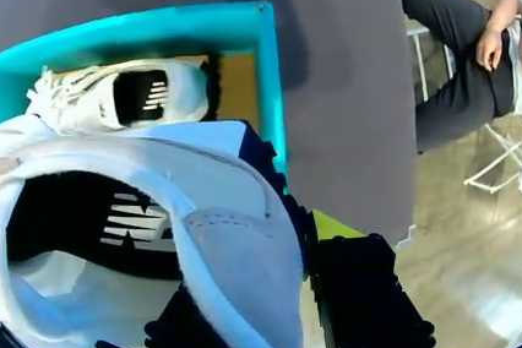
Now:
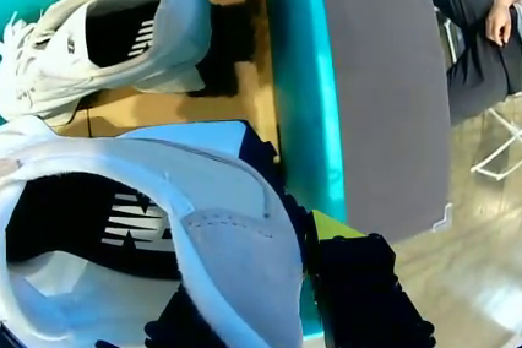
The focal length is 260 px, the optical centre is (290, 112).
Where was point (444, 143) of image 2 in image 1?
[409, 175]
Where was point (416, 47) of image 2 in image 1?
[386, 92]
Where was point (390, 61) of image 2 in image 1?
[360, 107]
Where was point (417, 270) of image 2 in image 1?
[407, 277]
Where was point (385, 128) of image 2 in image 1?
[353, 163]
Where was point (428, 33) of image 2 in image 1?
[400, 79]
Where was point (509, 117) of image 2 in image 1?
[505, 130]
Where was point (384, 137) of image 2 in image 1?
[351, 171]
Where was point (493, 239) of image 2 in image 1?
[486, 249]
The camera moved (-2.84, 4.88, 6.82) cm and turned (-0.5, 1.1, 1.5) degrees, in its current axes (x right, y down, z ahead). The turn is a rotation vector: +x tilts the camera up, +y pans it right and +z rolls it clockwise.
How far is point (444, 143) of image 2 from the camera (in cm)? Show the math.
Match in image 1: (409, 175)
Lens distortion: too large to triangulate
Estimated depth ≈ 31.5 cm
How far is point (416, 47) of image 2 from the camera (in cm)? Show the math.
Match in image 1: (386, 92)
Lens distortion: too large to triangulate
Estimated depth ≈ 30.3 cm
